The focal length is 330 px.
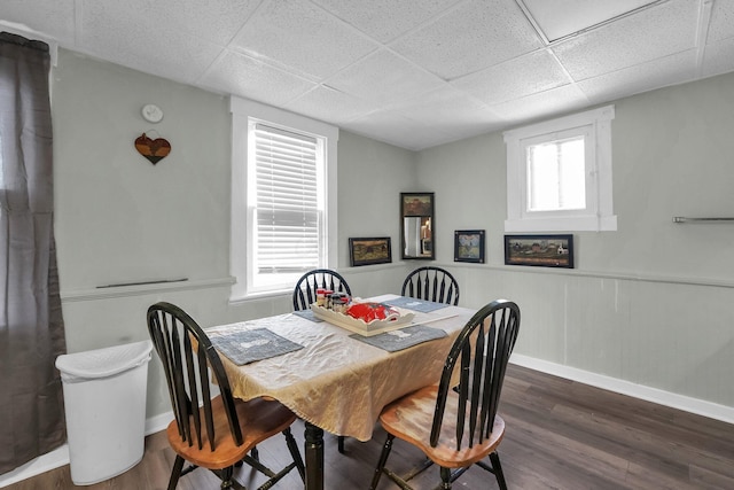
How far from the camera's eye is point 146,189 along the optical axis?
86.7 inches

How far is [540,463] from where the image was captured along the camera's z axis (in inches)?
73.1

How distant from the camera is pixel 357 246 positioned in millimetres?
3494

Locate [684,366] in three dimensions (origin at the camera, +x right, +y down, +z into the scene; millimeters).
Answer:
(2360, 905, 2424)

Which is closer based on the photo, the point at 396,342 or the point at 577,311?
the point at 396,342

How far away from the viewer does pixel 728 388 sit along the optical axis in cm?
226

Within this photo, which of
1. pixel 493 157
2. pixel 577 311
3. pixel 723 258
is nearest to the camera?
pixel 723 258

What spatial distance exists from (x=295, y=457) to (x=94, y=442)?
1.10 metres

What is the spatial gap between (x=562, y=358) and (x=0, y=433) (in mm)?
3915

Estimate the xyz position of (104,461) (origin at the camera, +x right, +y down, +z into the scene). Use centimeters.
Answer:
(-140, 116, 174)

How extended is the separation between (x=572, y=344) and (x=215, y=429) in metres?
2.96

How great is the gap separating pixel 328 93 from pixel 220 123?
874mm

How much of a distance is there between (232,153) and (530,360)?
3328 millimetres

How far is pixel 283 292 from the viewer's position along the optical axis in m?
2.86

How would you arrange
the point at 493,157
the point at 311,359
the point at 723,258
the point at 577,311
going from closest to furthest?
1. the point at 311,359
2. the point at 723,258
3. the point at 577,311
4. the point at 493,157

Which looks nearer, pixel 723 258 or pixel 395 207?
pixel 723 258

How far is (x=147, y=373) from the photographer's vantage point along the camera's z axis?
81.9 inches

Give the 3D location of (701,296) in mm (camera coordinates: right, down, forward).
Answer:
(2426, 375, 2363)

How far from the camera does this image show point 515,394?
2.67 meters

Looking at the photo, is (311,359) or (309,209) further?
(309,209)

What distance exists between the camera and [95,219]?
2.02 meters

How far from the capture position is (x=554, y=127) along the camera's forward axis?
3.02 m

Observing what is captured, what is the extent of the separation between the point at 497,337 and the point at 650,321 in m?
2.13
